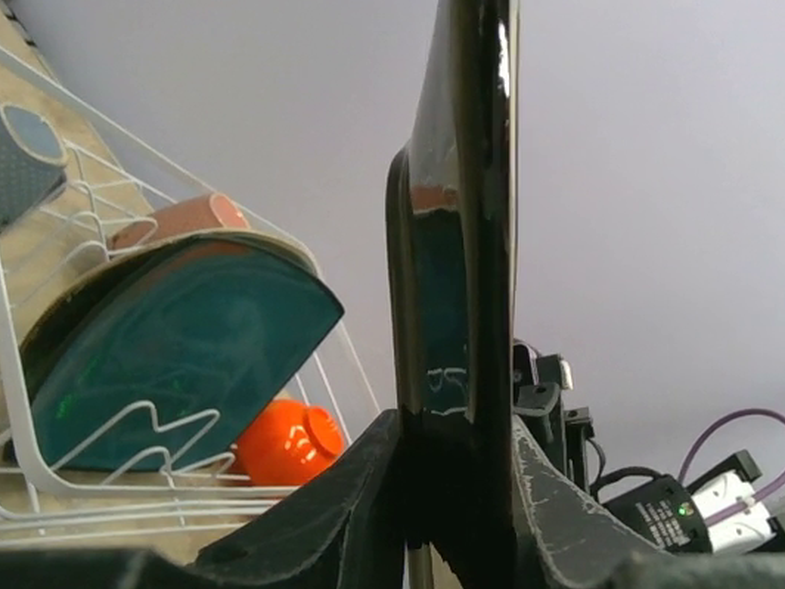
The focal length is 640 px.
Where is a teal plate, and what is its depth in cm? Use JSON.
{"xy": [199, 337], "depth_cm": 40.1}
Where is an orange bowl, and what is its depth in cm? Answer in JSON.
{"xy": [289, 443], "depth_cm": 56.6}
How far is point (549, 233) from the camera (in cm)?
78.1
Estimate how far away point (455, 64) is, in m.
0.083
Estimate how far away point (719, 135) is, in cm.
75.4
